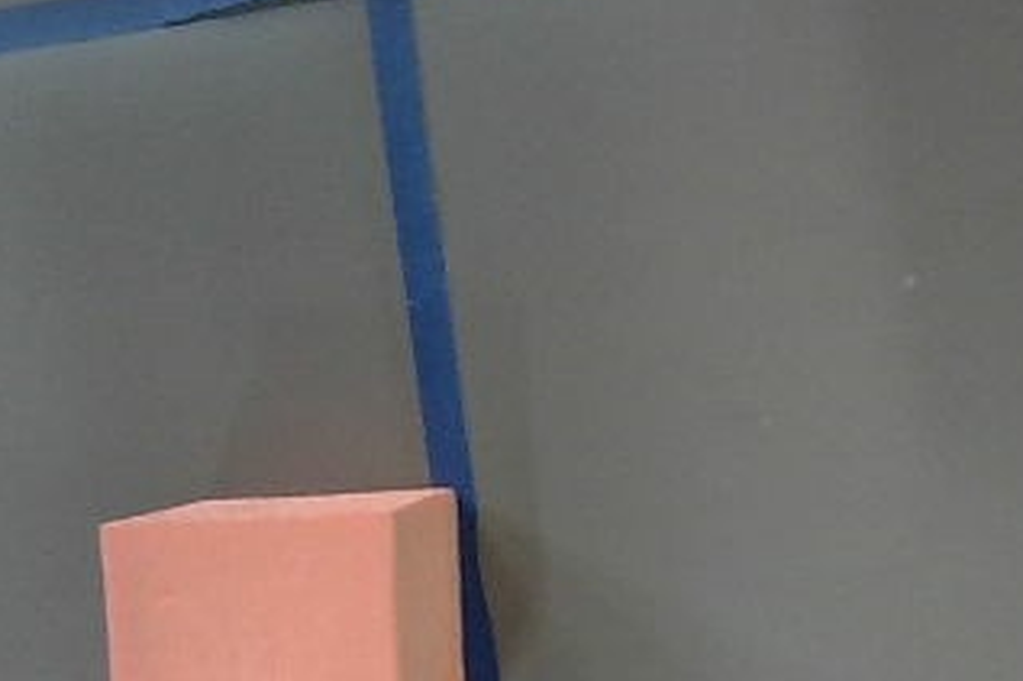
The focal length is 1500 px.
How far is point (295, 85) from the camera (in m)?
0.335
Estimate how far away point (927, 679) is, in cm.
34.4
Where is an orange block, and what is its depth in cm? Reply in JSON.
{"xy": [285, 627], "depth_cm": 28.5}
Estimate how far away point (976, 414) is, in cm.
33.7
